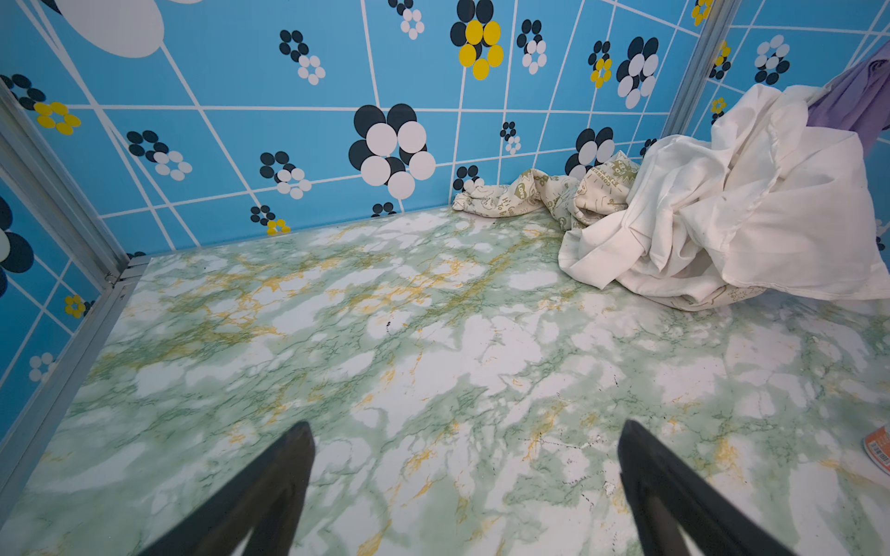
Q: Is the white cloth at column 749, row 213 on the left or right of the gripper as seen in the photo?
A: Right, I think.
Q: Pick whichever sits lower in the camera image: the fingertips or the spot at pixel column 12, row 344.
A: The fingertips are lower in the camera image.
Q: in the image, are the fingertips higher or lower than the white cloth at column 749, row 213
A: The fingertips are lower in the image.
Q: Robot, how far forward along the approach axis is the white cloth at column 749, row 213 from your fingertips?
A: The white cloth at column 749, row 213: 10.4 in.
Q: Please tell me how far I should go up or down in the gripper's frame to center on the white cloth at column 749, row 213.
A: The gripper should go 1.0 in down.
